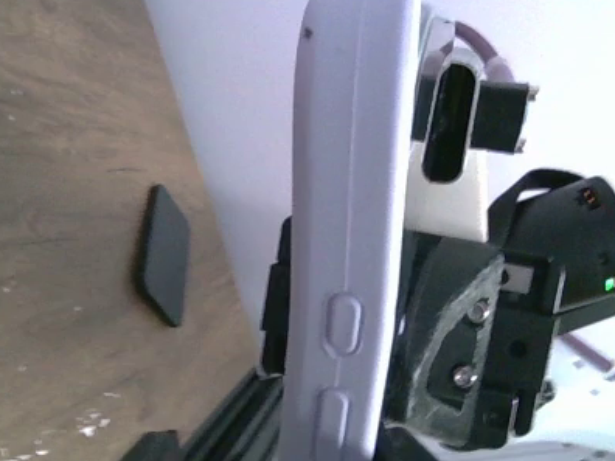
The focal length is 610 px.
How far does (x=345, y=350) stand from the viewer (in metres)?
0.080

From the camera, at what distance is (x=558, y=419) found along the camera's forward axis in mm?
361

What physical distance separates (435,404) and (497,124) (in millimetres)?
92

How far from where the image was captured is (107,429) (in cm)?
42.3

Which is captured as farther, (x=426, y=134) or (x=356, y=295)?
(x=426, y=134)

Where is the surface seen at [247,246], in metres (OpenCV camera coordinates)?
(-0.081, 0.021, 0.814)

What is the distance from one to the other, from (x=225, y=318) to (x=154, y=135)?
0.223m

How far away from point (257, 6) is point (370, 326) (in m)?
0.779

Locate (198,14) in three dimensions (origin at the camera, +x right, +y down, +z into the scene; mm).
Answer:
(-146, -287, 807)

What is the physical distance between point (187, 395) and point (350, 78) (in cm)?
52.5

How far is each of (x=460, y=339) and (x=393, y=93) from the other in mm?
137

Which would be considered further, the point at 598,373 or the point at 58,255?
the point at 58,255

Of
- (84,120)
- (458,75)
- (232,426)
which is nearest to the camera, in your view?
(458,75)

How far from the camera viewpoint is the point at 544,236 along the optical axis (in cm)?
27.2

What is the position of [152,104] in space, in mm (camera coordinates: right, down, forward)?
(-176, -143, 687)

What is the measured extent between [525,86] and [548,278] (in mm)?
66

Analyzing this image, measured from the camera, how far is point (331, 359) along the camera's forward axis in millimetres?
81

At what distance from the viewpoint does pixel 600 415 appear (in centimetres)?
36.7

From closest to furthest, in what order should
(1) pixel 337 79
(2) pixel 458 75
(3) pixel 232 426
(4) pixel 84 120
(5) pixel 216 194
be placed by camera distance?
(1) pixel 337 79
(2) pixel 458 75
(4) pixel 84 120
(3) pixel 232 426
(5) pixel 216 194

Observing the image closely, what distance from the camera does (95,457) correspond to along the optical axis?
1.312 ft

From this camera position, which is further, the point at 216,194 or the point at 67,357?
the point at 216,194

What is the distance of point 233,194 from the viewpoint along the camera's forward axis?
31.99 inches

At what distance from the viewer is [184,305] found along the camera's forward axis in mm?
591
